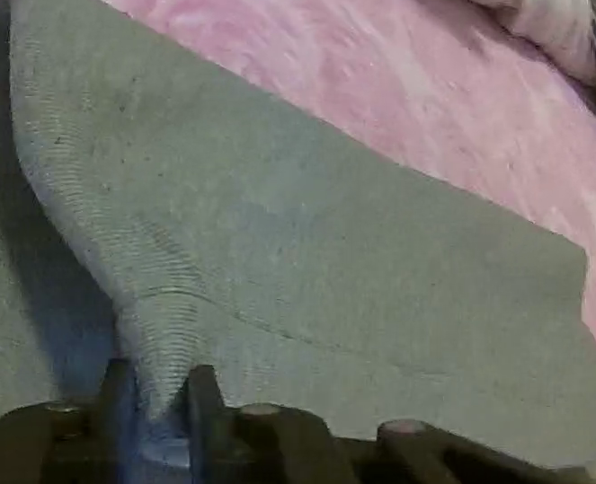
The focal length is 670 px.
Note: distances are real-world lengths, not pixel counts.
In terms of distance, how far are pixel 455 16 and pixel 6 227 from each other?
1.585ft

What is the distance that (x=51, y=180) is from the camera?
16.6 centimetres

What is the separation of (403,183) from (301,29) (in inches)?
4.64

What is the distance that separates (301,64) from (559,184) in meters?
0.326

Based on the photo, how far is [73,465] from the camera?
9.1 centimetres

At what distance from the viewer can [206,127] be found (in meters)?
0.235

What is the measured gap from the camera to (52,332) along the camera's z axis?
17.4 centimetres

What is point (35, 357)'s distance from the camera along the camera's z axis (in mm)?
168

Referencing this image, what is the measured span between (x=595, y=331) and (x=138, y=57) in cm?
42.4

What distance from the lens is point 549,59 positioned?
2.402 feet

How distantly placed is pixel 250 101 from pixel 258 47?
8.5 centimetres

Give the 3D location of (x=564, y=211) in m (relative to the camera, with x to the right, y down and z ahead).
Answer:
(0.233, -0.025, 0.553)

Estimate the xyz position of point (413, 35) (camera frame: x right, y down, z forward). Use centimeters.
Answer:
(8.9, -14.9, 47.6)

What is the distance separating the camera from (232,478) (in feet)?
0.323

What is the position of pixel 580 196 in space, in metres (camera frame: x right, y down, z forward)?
(0.270, -0.041, 0.602)

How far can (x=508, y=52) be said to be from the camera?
0.627 meters

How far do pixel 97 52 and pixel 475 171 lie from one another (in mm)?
309

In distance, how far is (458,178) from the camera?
16.84 inches
